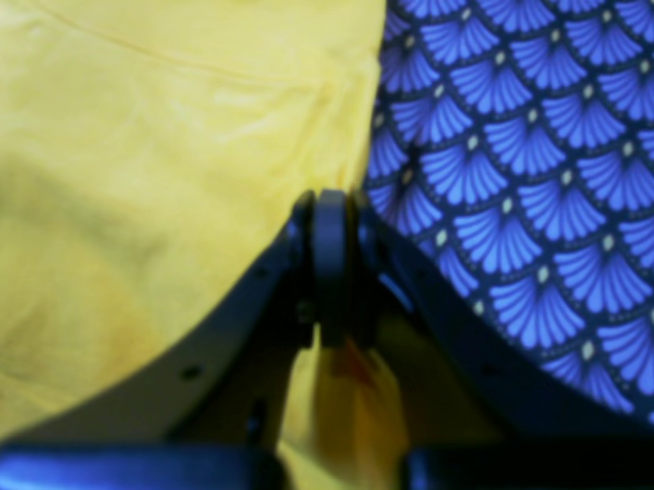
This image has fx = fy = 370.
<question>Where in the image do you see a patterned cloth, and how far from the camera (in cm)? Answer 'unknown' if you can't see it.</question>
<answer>(590, 204), 13.2 centimetres</answer>
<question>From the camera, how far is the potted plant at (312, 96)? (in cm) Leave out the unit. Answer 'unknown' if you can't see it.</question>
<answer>unknown</answer>
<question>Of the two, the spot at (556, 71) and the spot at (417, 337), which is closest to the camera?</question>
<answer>spot at (417, 337)</answer>
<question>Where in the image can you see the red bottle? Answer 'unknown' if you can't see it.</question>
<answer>unknown</answer>
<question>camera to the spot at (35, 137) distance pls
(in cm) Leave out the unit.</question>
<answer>15.3</answer>
